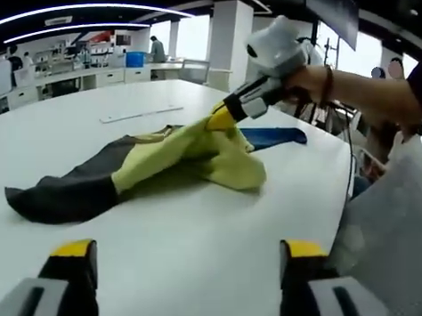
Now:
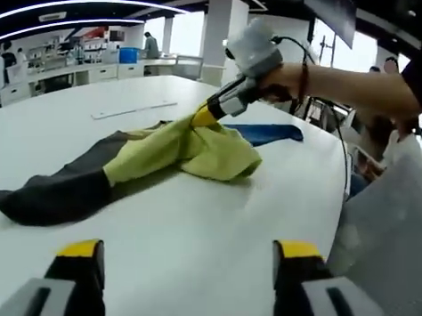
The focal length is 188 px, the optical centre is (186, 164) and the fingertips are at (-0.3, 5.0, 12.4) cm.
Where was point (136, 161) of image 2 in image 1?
[144, 165]
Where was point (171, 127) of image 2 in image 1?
[183, 131]
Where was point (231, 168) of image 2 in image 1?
[237, 173]
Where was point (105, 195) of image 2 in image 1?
[114, 196]
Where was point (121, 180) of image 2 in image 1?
[131, 183]
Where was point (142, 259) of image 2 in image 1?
[148, 258]
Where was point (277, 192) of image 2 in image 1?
[280, 196]
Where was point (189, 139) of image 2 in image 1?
[200, 143]
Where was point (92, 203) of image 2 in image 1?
[99, 204]
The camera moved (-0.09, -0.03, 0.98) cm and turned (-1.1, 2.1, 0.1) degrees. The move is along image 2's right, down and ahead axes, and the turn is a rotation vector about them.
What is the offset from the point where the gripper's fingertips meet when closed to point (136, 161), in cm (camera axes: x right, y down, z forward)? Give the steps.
Same point in image 1: (144, 165)
Lens distortion: small
Corrected for the turn = (144, 165) rotated by (1.1, -2.1, -0.1) degrees = (137, 161)
Parallax in x = 137 − 136 = 1 px, too small to triangulate
Estimated depth ≈ 25.1 cm
Right of the camera = (x − centre x) × depth ÷ focal length = (136 − 186) × 25.1 ÷ 188 = -6.7 cm
Down from the camera = (y − centre y) × depth ÷ focal length = (161 − 164) × 25.1 ÷ 188 = -0.4 cm
From the fingertips = (right, down, depth) − fingertips = (-6.7, -0.4, 25.1) − (-0.3, 5.0, 12.4) = (-6.4, -5.4, 12.7) cm
Would closing now pinch that exact spot? no
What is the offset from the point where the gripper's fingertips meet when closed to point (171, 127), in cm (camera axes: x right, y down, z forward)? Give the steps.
Same point in image 1: (183, 131)
Lens distortion: small
Corrected for the turn = (183, 131) rotated by (1.1, -2.1, -0.1) degrees = (176, 127)
Parallax in x = 176 − 171 = 5 px, too small to triangulate
Estimated depth ≈ 28.5 cm
Right of the camera = (x − centre x) × depth ÷ focal length = (171 − 186) × 28.5 ÷ 188 = -2.3 cm
Down from the camera = (y − centre y) × depth ÷ focal length = (127 − 164) × 28.5 ÷ 188 = -5.6 cm
From the fingertips = (right, down, depth) − fingertips = (-2.3, -5.6, 28.5) − (-0.3, 5.0, 12.4) = (-2.0, -10.6, 16.1) cm
Would closing now pinch that exact spot? no
